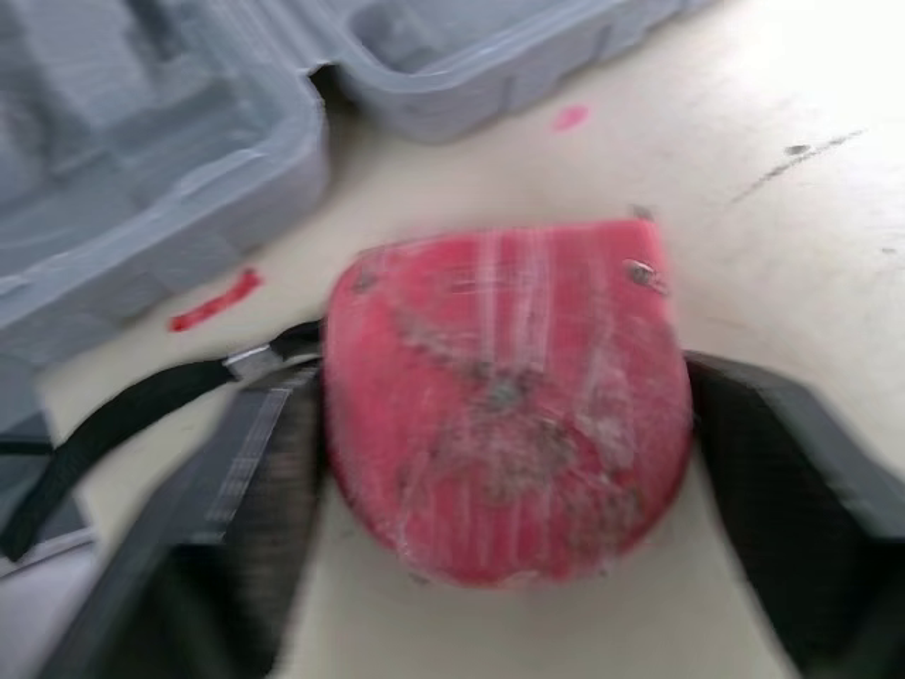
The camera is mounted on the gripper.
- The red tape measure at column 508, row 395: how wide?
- 5.6 centimeters
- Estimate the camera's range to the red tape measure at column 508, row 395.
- 8.2 centimeters
